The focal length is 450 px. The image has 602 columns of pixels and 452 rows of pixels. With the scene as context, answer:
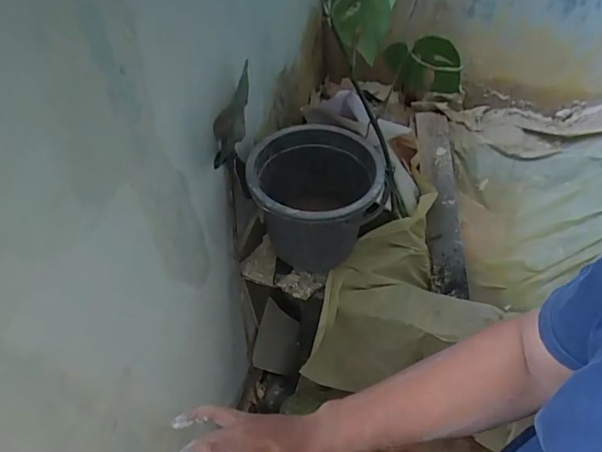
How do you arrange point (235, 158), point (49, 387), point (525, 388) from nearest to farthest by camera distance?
point (525, 388) < point (49, 387) < point (235, 158)

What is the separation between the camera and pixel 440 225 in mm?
1264

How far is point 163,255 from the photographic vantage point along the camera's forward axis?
32.46 inches

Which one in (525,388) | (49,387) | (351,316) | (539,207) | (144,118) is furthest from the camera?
(539,207)

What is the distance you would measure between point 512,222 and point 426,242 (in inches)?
10.74

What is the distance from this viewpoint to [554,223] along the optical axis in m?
1.178

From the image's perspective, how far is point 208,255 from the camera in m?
0.975

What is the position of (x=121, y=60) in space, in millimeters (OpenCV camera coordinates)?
(-235, -217, 611)

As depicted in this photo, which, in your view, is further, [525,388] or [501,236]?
[501,236]

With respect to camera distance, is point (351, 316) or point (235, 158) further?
point (351, 316)

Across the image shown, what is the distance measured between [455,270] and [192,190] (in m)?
0.734

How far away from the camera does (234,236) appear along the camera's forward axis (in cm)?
110.7

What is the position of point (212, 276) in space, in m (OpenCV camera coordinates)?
(-0.198, 0.115, 1.007)

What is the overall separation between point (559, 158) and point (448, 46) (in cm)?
52.4

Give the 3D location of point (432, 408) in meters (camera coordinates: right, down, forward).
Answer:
(0.120, 0.167, 0.396)

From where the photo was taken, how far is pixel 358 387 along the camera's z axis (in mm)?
1297

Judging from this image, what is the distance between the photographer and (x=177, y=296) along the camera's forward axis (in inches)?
35.84

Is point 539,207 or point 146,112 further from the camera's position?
point 539,207

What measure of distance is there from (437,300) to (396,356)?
0.175 m

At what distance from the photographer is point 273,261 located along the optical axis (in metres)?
1.139

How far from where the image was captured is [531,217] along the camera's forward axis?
1254mm

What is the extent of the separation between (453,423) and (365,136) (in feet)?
2.617

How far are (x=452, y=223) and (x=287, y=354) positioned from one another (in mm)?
776
